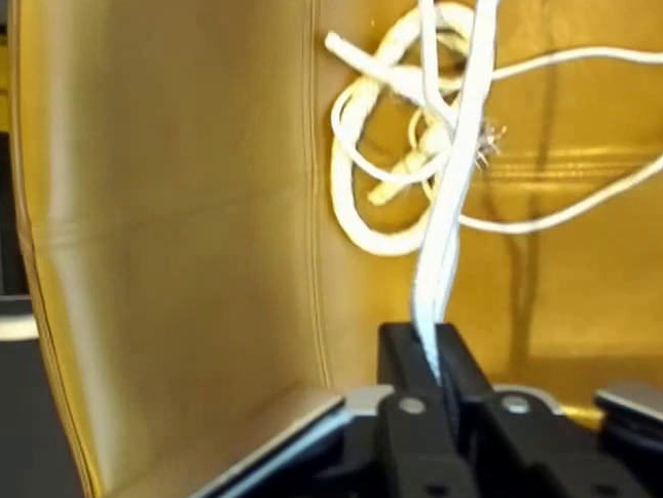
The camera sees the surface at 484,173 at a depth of 59.4 cm.
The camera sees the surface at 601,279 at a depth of 58.7 cm.
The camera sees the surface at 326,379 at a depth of 63.6 cm.
